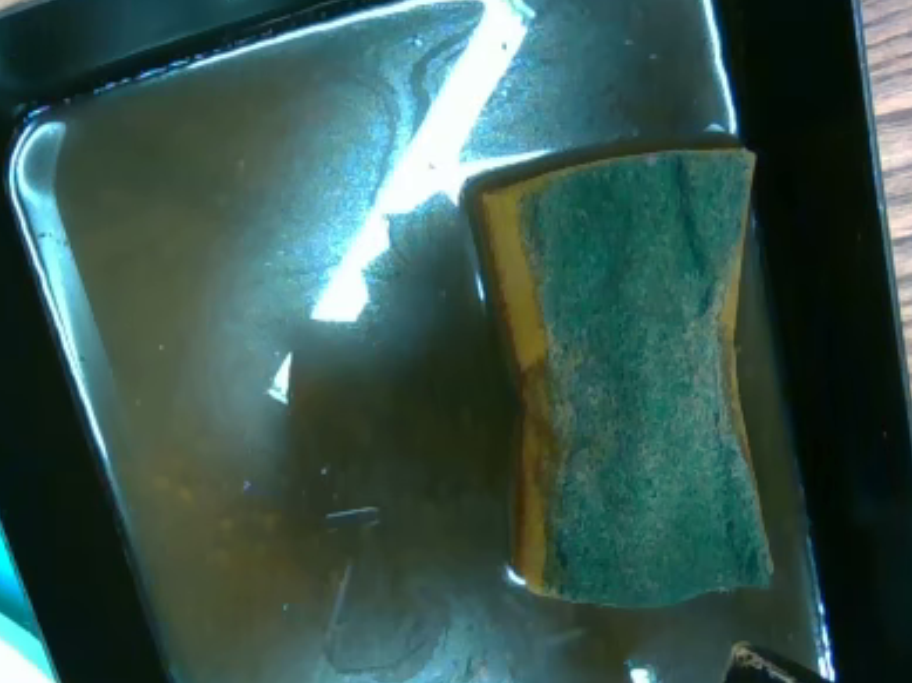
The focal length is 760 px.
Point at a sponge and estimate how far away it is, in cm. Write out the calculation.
Pixel: (636, 369)
Edges: (604, 143), (653, 606)
Apparent size = √((653 - 604)² + (606 - 143)²) = 466 px
Real size ≈ 10.4 cm
Depth = focal length · real size / apparent size = 760 · 10.4 / 466 = 17.0 cm
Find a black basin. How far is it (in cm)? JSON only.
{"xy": [826, 336], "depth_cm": 15.9}
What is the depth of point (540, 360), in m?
0.17
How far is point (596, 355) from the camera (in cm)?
15.9
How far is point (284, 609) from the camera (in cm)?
20.7
